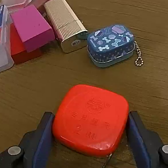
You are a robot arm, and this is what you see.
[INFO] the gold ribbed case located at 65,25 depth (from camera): 16.4 centimeters
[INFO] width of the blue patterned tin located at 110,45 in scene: 3.9 centimeters
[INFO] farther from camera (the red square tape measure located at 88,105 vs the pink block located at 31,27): the pink block
